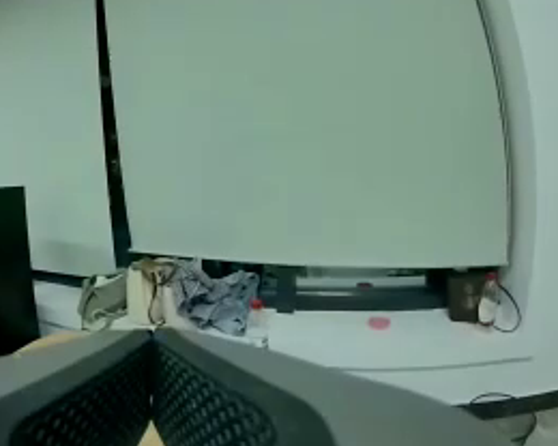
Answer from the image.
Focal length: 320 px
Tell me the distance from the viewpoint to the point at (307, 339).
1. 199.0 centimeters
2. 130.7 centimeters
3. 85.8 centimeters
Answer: 2
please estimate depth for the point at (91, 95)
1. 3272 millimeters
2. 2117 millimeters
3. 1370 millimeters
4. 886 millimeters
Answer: 3
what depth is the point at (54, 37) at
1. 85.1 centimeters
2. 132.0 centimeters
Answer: 2
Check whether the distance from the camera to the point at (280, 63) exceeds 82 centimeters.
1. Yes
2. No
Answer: 1
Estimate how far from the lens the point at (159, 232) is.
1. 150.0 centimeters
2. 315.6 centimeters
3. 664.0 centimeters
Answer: 1
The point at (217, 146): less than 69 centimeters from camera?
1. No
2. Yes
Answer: 1
